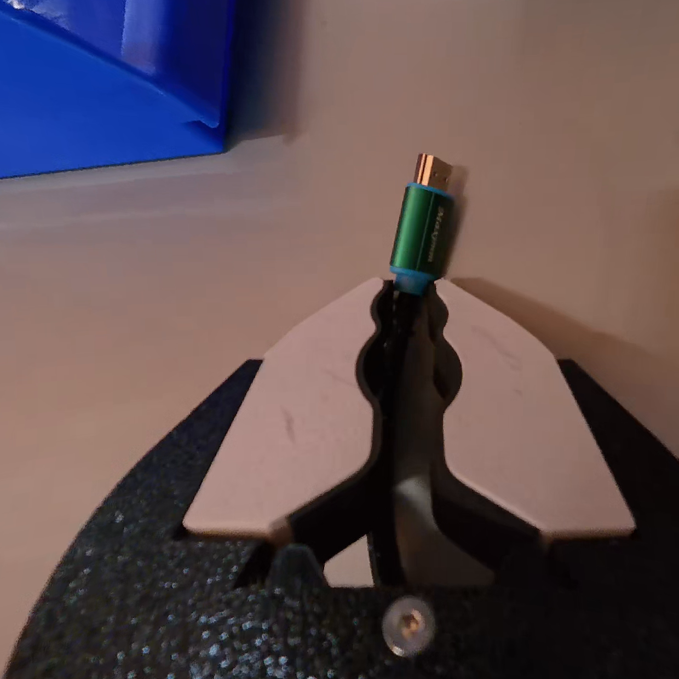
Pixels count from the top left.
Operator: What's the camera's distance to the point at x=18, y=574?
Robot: 20.7 centimetres.
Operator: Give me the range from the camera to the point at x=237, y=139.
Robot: 18.0 centimetres.
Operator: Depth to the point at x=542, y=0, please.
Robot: 13.3 centimetres.
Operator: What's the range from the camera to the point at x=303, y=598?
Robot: 5.4 centimetres.
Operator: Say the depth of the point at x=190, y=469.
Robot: 7.7 centimetres.
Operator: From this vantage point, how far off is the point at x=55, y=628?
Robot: 6.0 centimetres.
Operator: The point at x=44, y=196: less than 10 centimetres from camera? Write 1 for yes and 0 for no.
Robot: 0
